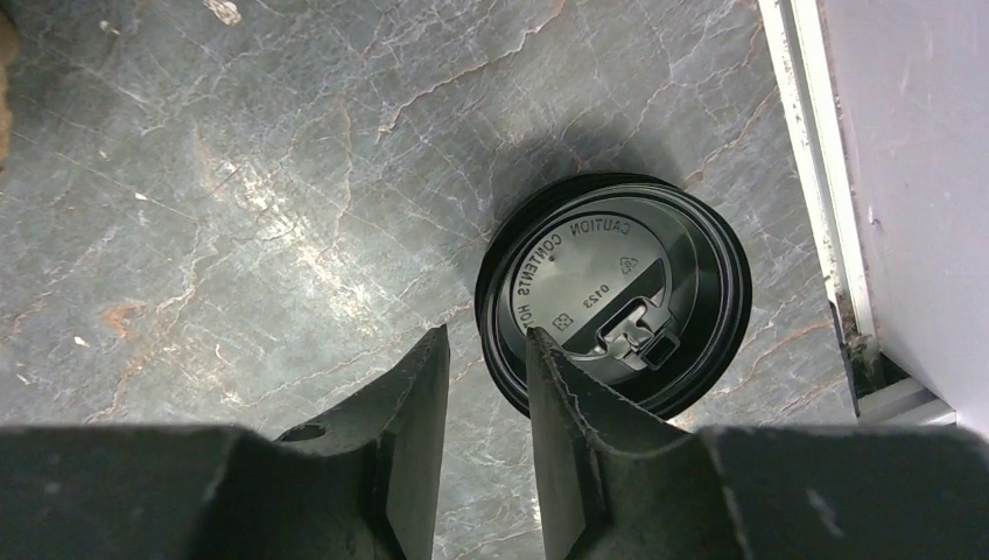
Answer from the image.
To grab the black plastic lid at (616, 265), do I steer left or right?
Looks like right.

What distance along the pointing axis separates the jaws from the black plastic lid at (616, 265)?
Still 1.3in.

